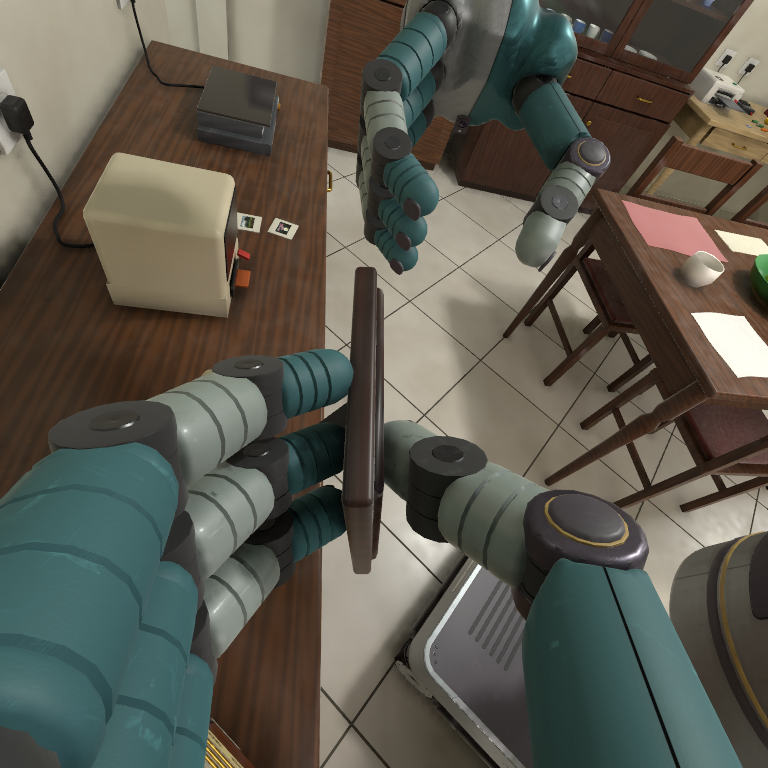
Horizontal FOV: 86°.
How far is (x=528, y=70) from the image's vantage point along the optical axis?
33.9cm

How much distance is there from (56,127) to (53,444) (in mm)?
964

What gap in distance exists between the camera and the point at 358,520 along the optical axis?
0.546ft

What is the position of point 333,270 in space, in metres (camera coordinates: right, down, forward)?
(-0.243, -0.545, 1.988)

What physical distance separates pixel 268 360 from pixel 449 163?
10.303 ft

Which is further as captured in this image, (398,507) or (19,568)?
(398,507)

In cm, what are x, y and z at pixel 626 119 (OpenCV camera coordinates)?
(140.7, -153.4, 239.9)

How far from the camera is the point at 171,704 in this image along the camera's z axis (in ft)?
0.292

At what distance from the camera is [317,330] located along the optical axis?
732 millimetres

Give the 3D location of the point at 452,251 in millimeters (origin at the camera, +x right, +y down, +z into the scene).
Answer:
(384, -743, 2319)

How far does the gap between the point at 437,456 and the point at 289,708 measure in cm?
44.1

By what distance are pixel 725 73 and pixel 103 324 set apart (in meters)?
3.794

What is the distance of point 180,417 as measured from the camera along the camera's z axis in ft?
0.384

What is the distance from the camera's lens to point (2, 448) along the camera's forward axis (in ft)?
1.658

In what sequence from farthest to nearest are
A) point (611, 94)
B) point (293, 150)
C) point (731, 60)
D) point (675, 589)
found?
1. point (731, 60)
2. point (611, 94)
3. point (293, 150)
4. point (675, 589)

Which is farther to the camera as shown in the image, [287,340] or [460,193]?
[460,193]

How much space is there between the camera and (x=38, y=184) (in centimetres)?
71.4

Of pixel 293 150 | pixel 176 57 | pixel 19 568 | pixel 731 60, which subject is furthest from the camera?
pixel 731 60

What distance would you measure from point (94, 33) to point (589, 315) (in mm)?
2313

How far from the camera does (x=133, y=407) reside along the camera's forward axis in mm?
116

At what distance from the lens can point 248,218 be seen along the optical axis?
83.9 cm

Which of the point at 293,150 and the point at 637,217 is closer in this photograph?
the point at 293,150

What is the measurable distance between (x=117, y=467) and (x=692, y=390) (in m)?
1.314
